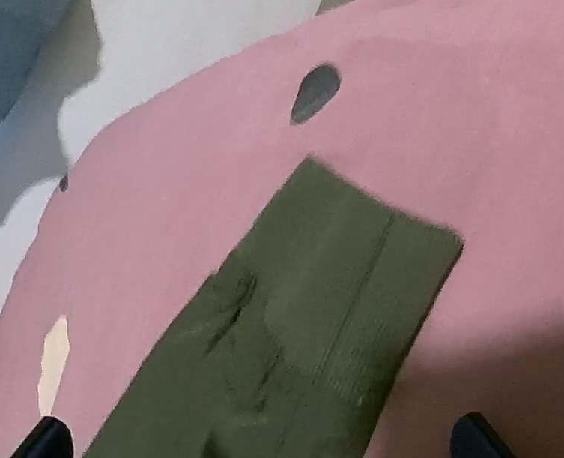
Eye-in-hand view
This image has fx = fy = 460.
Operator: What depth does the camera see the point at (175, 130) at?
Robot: 34.2 cm
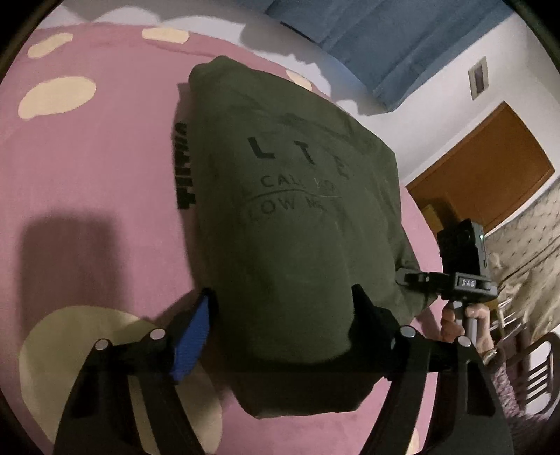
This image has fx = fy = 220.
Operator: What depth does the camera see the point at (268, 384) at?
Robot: 7.9 cm
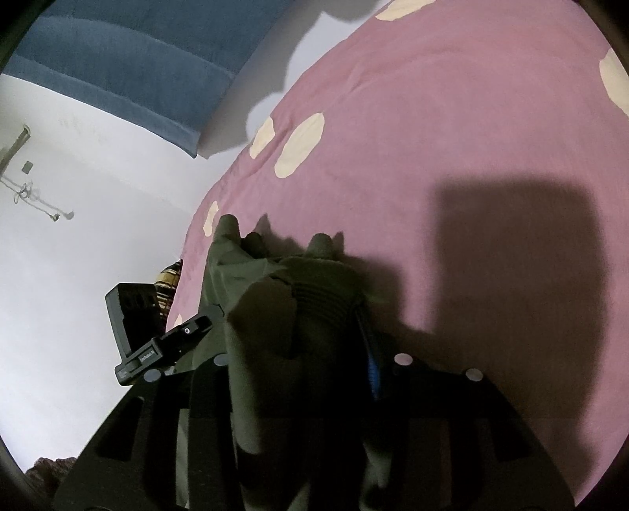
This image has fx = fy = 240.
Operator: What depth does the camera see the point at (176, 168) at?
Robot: 93.6 cm
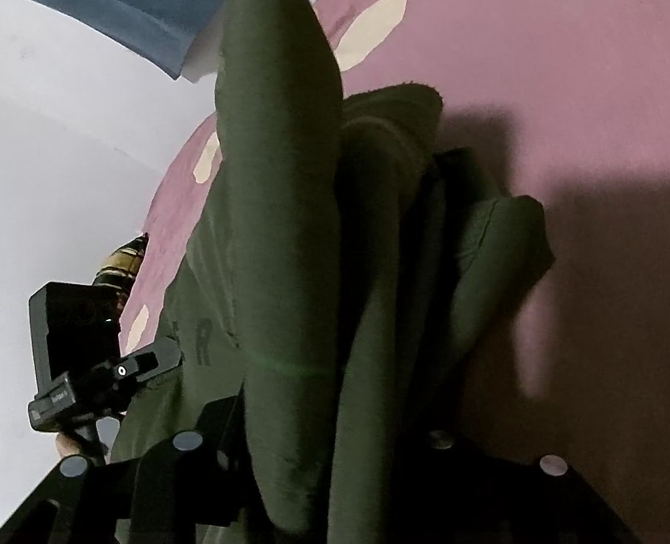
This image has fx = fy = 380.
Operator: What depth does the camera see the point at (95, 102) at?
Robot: 98.7 cm
